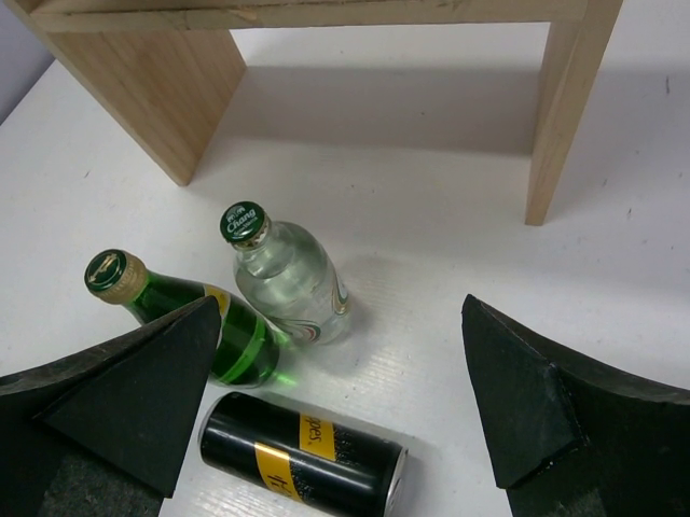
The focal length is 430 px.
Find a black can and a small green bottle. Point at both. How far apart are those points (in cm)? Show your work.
Black can: pixel (343, 471), depth ≈ 27.2 cm
Small green bottle: pixel (119, 279), depth ≈ 21.7 cm
Gap in the image plane ≈ 17.0 cm
Depth gap = 27.2 − 21.7 = 5.5 cm
Distance = √(gap in the image plane² + depth gap²) = √(17.0² + 5.5²) = 17.9 cm
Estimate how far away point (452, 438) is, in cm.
31.8
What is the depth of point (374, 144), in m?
0.458
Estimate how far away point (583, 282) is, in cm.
34.8
